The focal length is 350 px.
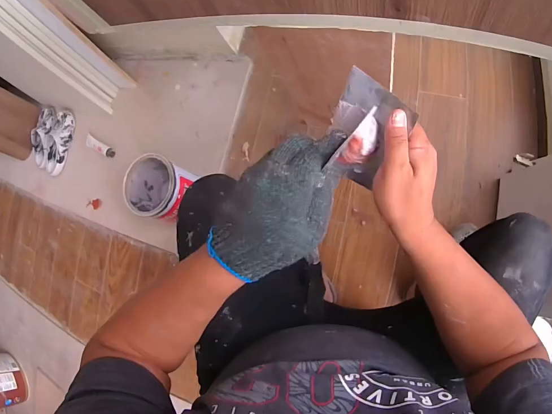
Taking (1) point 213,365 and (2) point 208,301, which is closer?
(2) point 208,301

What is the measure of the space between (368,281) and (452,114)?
0.509 m

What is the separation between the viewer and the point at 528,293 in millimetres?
345

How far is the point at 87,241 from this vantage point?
1.116m

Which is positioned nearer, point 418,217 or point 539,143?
point 418,217

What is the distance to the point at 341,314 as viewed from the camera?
468mm

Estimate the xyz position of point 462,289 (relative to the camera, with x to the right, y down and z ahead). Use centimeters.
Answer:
(19.3, 9.3, 32.1)

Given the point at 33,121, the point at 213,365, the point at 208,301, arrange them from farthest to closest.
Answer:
the point at 33,121
the point at 213,365
the point at 208,301

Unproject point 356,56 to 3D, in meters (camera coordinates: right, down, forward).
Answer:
(0.129, -0.237, 0.502)

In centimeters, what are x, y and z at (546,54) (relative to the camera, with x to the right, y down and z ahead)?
(29.5, -15.4, 26.3)

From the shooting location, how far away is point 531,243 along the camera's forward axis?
13.93 inches

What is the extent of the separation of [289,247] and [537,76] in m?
0.989

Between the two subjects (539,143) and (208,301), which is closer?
(208,301)

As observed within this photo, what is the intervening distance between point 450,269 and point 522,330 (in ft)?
0.402

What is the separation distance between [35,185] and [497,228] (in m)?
1.571

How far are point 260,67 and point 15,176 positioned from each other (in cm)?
124.5

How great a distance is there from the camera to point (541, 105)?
2.430 ft

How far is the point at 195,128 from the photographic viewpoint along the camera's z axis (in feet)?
3.418

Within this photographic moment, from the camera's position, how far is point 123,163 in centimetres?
109.0

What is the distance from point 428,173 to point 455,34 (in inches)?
5.92

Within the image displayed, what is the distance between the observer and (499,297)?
1.018 ft

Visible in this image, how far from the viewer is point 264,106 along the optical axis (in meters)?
0.988

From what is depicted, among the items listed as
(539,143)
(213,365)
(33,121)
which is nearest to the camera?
(213,365)
